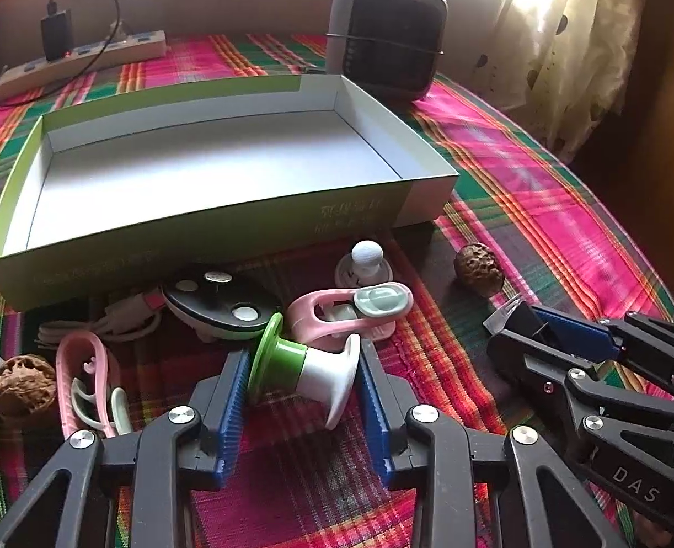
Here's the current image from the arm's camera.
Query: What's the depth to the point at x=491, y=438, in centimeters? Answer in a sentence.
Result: The distance between the lens and the point at x=491, y=438 is 7.5 centimeters.
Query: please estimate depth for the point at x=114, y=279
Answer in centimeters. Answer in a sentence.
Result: The point at x=114, y=279 sits 12.2 centimeters from the camera.
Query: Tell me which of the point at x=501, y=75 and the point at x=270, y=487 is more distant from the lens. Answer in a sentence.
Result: Looking at the point at x=501, y=75 and the point at x=270, y=487, the one further back is the point at x=501, y=75.
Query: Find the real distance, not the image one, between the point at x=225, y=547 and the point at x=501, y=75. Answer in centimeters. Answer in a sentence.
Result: The real-world distance between the point at x=225, y=547 and the point at x=501, y=75 is approximately 91.9 centimeters.
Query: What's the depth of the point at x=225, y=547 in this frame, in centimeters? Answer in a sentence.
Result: In camera coordinates, the point at x=225, y=547 has a depth of 8.1 centimeters.
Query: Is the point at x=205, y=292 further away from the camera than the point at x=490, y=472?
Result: Yes
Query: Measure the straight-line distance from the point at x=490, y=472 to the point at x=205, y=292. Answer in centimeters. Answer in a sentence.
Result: The vector from the point at x=490, y=472 to the point at x=205, y=292 has a length of 10.8 centimeters.
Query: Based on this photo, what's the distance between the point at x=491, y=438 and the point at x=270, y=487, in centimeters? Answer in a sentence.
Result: The distance separating the point at x=491, y=438 and the point at x=270, y=487 is roughly 7.4 centimeters.
